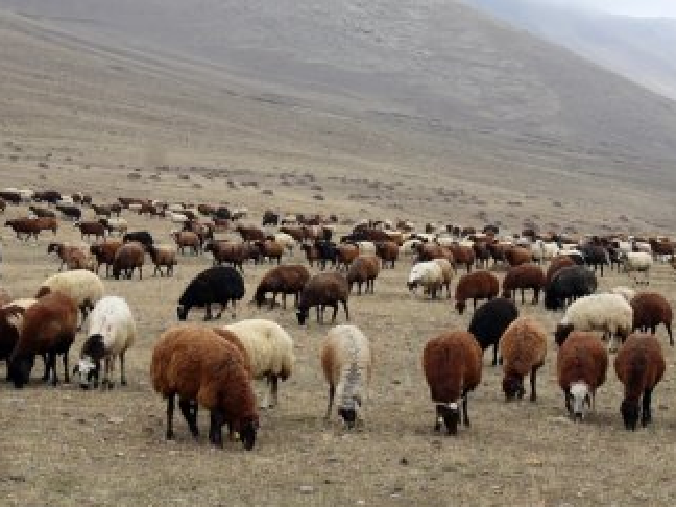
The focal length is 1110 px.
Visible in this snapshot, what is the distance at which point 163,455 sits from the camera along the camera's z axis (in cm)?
1326

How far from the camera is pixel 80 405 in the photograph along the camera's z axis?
1551cm

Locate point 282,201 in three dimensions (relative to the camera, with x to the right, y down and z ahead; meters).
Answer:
(-3.36, -3.18, 68.07)

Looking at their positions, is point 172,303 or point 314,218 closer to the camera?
point 172,303

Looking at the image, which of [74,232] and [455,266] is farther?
[74,232]

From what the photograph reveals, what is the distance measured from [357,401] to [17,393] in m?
4.89

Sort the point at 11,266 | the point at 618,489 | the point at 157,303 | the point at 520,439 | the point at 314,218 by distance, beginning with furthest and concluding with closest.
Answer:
the point at 314,218 → the point at 11,266 → the point at 157,303 → the point at 520,439 → the point at 618,489

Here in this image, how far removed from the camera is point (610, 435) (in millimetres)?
15347

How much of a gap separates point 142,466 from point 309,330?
36.4 feet

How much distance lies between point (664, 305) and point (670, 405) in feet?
18.9

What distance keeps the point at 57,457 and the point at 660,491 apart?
6891 mm

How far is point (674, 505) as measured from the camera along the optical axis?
1193 centimetres

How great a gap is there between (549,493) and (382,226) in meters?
38.7

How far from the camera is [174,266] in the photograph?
34287mm

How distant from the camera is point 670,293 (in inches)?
1304

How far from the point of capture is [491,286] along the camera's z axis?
26.9m

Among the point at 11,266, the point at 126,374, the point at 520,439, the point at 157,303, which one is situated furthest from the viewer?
the point at 11,266

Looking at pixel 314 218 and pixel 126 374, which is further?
pixel 314 218

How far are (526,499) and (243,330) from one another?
18.4 ft

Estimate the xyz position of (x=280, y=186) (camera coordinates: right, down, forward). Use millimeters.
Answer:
(-4028, -4702, 78610)

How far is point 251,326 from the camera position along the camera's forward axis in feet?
53.6

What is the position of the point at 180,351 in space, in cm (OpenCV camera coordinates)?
(-200, 125, 1426)

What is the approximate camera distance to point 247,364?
15.2 meters
